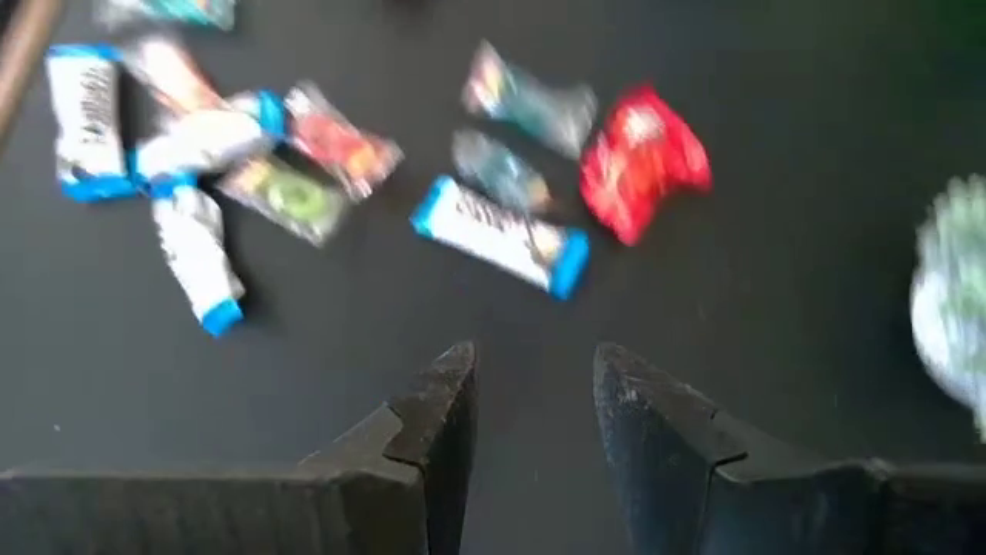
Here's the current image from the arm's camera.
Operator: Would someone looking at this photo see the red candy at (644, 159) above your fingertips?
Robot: Yes.
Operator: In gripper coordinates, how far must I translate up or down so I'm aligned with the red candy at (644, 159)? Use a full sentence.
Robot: In the gripper frame, the vertical correction needed to align with the red candy at (644, 159) is 0.9 inches up.
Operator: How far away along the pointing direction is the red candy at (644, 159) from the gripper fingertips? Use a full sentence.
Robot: Along the gripper's pointing direction, the red candy at (644, 159) lies ahead of the fingertips by 7.7 inches.
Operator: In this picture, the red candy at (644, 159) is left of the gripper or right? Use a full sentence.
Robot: The red candy at (644, 159) lies to the gripper's right.
